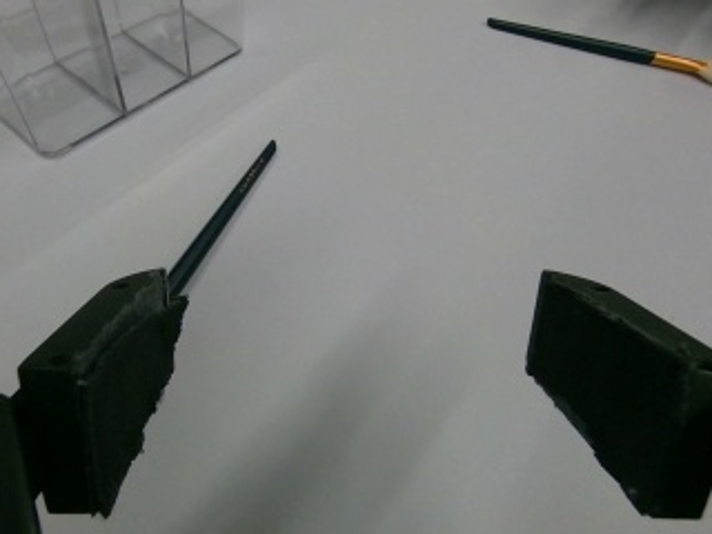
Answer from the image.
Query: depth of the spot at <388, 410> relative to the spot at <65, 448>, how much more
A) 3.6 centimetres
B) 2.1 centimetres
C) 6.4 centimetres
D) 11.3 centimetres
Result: D
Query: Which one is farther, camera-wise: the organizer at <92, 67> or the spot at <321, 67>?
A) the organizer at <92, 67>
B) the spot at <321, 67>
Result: B
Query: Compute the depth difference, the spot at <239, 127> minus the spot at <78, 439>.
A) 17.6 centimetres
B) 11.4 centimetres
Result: A
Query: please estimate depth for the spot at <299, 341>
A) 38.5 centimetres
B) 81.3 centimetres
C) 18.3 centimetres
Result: C
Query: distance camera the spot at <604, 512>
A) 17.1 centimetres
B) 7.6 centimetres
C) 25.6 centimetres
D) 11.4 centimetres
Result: A
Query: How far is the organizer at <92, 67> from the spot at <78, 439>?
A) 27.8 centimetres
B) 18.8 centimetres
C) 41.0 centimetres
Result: B
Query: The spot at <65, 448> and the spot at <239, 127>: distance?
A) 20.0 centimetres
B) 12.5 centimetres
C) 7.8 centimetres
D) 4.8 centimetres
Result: A
